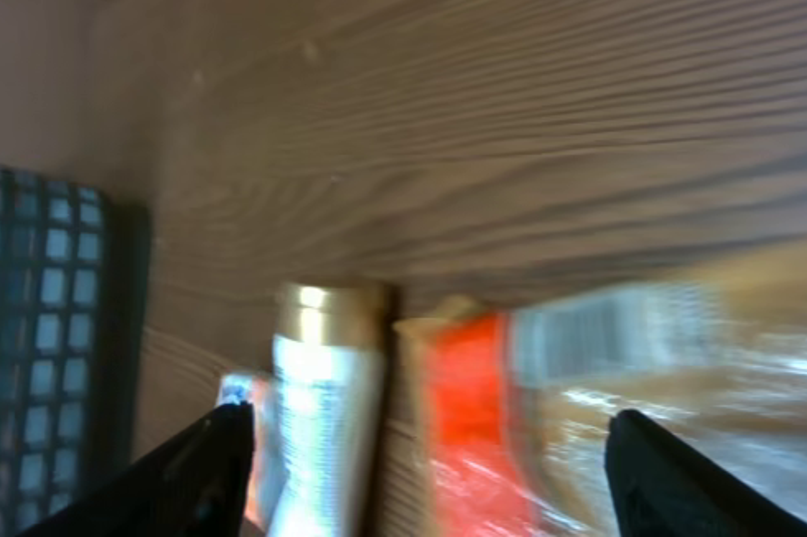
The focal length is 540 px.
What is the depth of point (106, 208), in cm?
46.9
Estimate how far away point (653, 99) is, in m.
0.185
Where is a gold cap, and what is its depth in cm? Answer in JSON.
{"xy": [331, 308], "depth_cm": 23.8}
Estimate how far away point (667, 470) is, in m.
0.071
